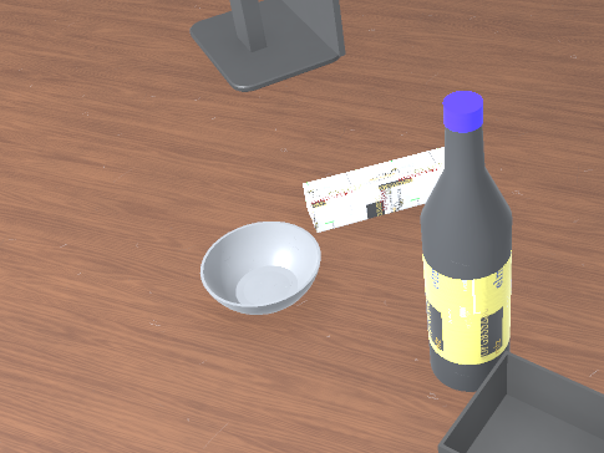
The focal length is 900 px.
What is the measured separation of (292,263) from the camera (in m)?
0.980

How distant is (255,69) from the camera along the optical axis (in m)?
1.282

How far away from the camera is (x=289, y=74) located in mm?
1265

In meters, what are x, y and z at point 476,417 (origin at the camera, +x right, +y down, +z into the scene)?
(0.151, 0.165, 0.771)

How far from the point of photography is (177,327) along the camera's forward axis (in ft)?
3.107

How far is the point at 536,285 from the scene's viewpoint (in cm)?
91.7

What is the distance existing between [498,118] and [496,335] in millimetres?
429

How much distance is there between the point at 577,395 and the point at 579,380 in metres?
0.072

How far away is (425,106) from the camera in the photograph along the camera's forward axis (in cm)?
117.8

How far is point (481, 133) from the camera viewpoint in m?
0.669

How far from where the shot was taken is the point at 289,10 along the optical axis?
1397mm

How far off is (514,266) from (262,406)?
303 millimetres

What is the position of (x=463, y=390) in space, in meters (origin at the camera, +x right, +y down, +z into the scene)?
(0.151, 0.153, 0.832)

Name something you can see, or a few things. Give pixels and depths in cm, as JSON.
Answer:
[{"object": "box", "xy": [374, 189], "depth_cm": 100.7}, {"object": "bottle", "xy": [466, 254], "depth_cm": 71.3}, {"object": "bowl", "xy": [260, 266], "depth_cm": 98.9}]
